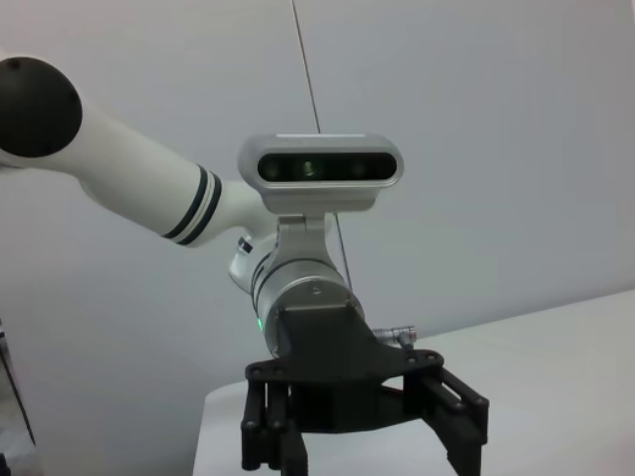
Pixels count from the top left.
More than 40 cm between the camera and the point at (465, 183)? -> yep
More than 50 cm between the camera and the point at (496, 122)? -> yep
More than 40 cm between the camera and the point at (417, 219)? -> yep
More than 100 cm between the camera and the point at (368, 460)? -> nope
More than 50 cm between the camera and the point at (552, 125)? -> yep
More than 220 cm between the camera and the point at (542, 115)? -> nope
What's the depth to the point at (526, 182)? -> 90.7 cm
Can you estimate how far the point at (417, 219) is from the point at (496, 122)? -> 15.1 cm
